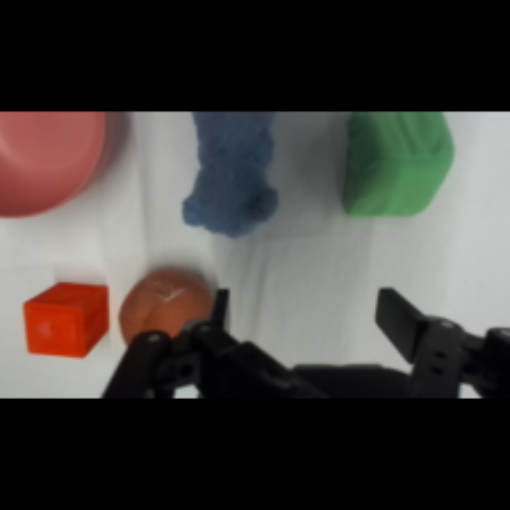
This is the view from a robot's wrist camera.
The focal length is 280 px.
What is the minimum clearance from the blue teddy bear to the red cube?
13.4 cm
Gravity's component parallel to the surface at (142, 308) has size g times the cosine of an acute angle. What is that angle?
65 deg
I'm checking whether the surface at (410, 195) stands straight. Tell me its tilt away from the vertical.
53 deg
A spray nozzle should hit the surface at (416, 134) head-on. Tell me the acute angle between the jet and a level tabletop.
56 deg
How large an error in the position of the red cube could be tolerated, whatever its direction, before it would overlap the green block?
25.8 cm
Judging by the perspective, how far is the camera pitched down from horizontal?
75 deg
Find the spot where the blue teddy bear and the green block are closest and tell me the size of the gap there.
6.9 cm
